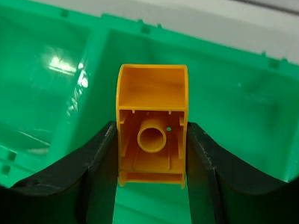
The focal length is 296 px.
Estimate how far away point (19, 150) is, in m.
0.209
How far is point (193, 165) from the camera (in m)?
0.107
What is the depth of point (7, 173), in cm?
20.5
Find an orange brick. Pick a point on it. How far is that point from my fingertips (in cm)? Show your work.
Where the fingertips would meet: at (151, 128), depth ≈ 14.9 cm
Orange brick: at (152, 84), depth ≈ 14.7 cm
Ahead = object depth − fingertip depth = 14.7 − 14.9 = -0.2 cm
Right of the fingertips ≈ 0.1 cm
Down from the fingertips ≈ -2.2 cm
Straight-line distance = √(ahead² + right² + down²) = √((-0.2)² + 0.1² + (-2.2)²) = 2.2 cm
